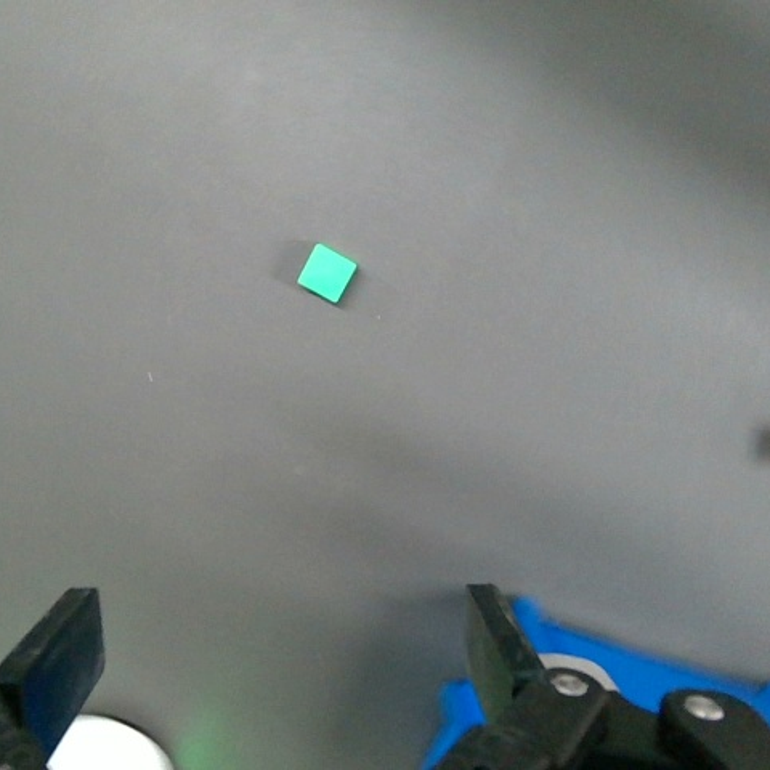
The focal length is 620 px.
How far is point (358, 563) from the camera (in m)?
0.604
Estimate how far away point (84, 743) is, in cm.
64.7
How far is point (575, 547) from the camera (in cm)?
59.0
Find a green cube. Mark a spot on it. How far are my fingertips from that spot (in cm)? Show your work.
Where the fingertips would meet: at (285, 626), depth ≈ 16.4 cm
Green cube: at (328, 271), depth ≈ 51.9 cm
Forward = object depth − fingertip depth = 51.9 − 16.4 = 35.5 cm
Right of the fingertips ≈ 1.3 cm
Down from the fingertips ≈ -16.2 cm
Straight-line distance = √(forward² + right² + down²) = √(35.5² + 1.3² + (-16.2)²) = 39.0 cm
